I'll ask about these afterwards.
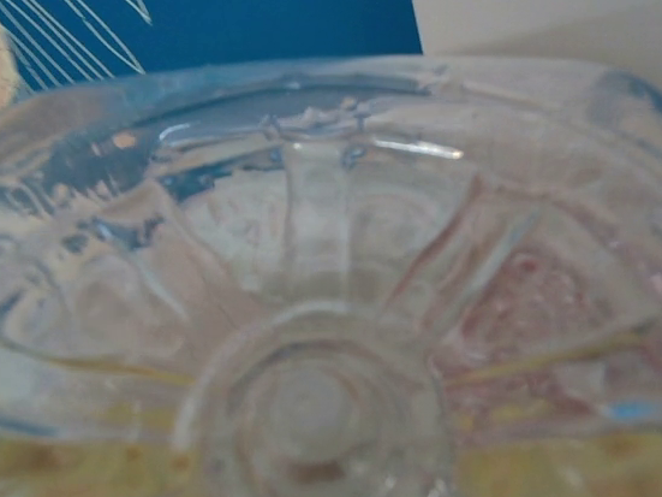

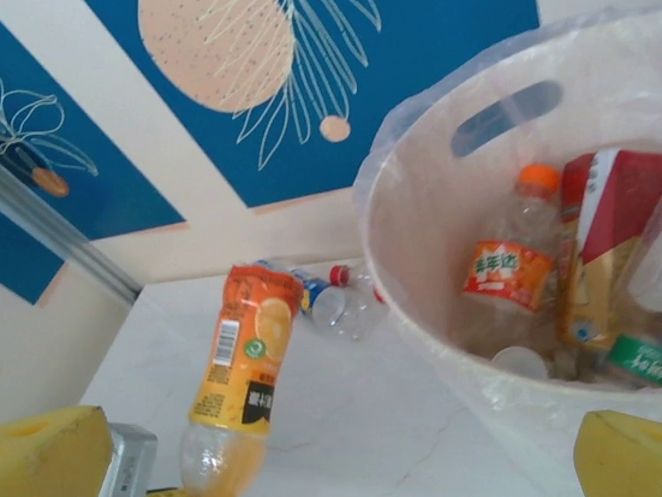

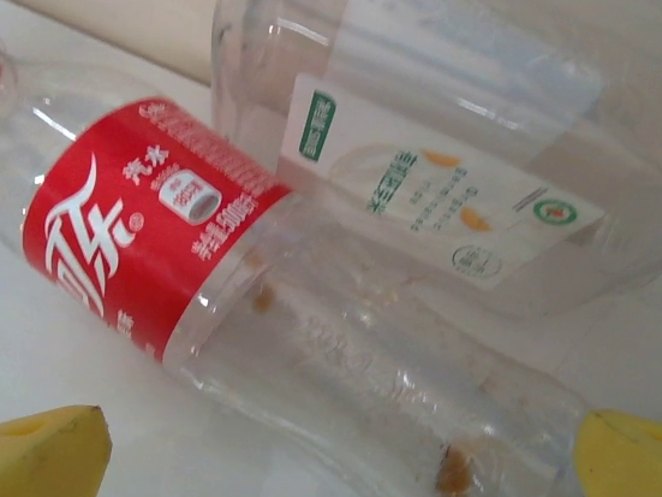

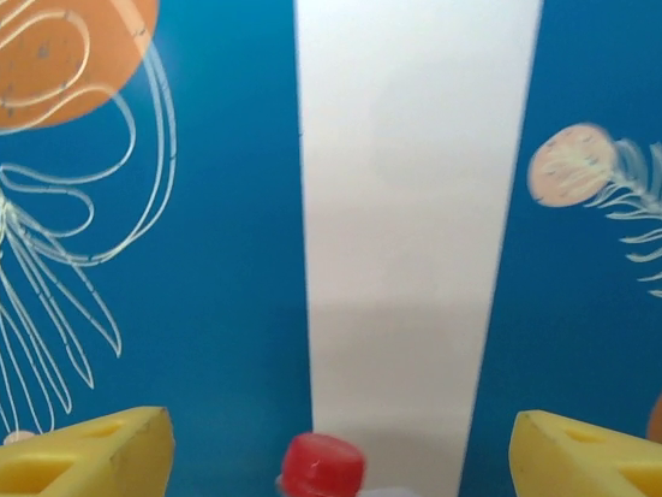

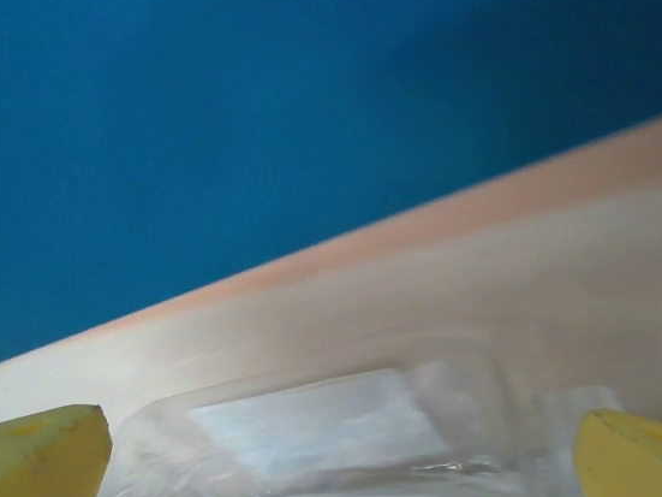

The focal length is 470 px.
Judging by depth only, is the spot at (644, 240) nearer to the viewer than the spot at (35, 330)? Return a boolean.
true
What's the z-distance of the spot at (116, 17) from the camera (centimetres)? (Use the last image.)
approx. 7.7cm
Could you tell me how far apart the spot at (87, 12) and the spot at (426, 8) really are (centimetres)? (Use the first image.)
approx. 17.5cm
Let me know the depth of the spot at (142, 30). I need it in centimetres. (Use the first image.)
approx. 25.7cm
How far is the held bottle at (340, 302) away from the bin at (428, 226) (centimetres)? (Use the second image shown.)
approx. 27.2cm
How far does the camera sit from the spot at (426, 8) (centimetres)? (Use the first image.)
approx. 23.0cm
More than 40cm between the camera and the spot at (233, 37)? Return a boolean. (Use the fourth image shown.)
false
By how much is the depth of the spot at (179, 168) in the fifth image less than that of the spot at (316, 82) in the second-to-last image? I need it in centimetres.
15.6cm
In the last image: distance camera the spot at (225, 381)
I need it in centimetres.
approx. 15.5cm
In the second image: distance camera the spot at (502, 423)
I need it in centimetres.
approx. 19.6cm
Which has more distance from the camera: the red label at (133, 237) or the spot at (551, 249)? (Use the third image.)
the spot at (551, 249)
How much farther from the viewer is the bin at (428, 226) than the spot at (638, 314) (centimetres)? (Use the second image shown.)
approx. 5.4cm
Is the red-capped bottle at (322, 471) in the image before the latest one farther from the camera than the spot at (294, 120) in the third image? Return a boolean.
true
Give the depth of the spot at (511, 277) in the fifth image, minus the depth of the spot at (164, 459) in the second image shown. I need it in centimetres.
-51.0cm
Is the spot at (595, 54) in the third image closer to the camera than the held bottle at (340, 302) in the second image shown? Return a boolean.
true
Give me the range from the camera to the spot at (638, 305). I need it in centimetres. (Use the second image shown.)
approx. 29.2cm
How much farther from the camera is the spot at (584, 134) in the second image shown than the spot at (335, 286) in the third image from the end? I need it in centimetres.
18.4cm
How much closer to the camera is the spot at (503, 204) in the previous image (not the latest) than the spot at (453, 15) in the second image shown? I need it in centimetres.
13.8cm
